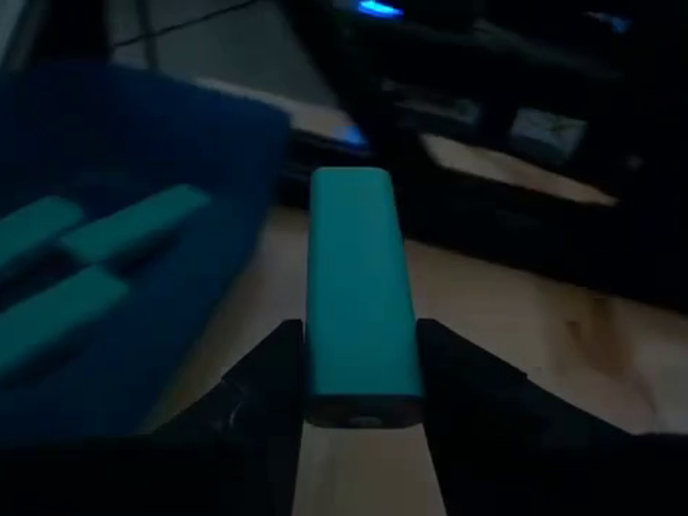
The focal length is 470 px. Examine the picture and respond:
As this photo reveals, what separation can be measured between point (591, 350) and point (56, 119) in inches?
11.24

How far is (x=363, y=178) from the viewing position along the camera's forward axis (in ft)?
0.427

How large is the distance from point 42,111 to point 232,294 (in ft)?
0.413

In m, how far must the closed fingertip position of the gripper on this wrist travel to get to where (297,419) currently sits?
0.030

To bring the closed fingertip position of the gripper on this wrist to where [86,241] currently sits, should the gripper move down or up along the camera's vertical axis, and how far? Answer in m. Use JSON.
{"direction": "up", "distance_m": 0.026}

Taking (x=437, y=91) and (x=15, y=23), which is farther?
(x=437, y=91)

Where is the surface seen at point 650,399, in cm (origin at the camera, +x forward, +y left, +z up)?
(21.5, -13.7, -6.3)

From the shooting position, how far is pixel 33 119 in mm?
208

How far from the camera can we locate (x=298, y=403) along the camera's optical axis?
0.088m

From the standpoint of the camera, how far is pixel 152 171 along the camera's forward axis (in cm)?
23.9

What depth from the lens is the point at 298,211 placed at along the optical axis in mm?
283

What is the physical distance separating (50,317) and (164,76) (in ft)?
0.419

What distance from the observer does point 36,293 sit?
182 mm

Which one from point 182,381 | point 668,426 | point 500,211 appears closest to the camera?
point 182,381

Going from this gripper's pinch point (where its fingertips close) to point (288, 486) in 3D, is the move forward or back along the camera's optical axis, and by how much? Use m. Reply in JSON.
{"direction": "back", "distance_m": 0.028}

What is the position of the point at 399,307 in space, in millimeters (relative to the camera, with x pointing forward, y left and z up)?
(99, -12, -10)

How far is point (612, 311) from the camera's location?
0.264 m

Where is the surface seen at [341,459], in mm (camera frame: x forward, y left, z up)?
(161, 1, -70)

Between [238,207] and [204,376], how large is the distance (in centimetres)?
7.9

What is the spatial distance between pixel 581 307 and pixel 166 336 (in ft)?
0.710

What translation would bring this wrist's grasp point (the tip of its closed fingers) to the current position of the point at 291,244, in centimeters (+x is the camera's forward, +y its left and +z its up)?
(14.7, 3.3, 2.6)

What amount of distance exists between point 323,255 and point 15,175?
17.9 cm

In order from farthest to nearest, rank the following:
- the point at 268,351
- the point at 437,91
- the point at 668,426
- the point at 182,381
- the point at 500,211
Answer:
the point at 437,91 → the point at 500,211 → the point at 668,426 → the point at 182,381 → the point at 268,351

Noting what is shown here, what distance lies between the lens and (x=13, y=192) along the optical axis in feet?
0.673

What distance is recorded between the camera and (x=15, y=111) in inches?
7.79

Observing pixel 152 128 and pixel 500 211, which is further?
pixel 500 211

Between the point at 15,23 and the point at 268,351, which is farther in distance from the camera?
the point at 15,23
